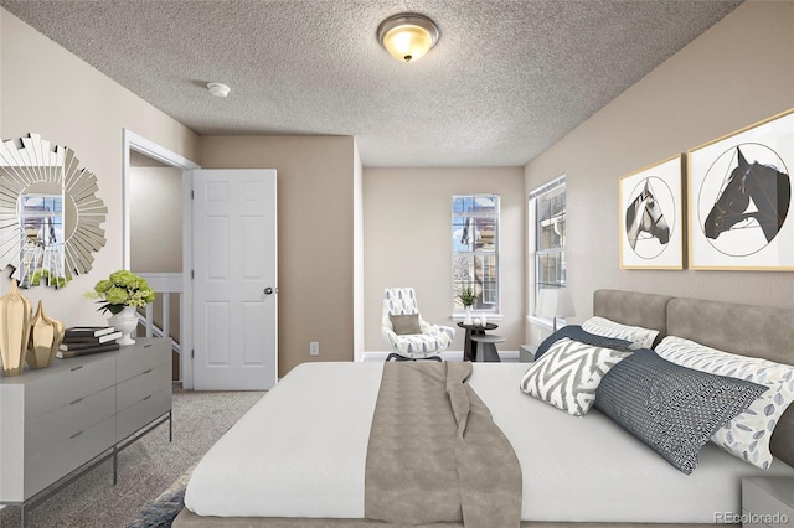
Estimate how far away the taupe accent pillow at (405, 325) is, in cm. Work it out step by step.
Endpoints: (391, 325), (420, 324)
Physical span ≈ 33.9 cm
Apparent span = √((420 - 391)² + (325 - 324)²) = 29 px
Focal length ≈ 370 px
Depth = focal length × physical span / apparent span = 370 × 33.9 / 29 = 432.5 cm
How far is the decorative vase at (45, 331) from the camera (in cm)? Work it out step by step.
Endpoints: (42, 301), (29, 368)
Physical span ≈ 34.0 cm
Apparent span = √((42 - 29)² + (368 - 301)²) = 68 px
Depth = focal length × physical span / apparent span = 370 × 34.0 / 68 = 185.0 cm
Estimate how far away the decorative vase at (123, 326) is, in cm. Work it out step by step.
Endpoints: (125, 306), (125, 346)
Physical span ≈ 25.3 cm
Apparent span = 346 - 306 = 40 px
Depth = focal length × physical span / apparent span = 370 × 25.3 / 40 = 234.0 cm
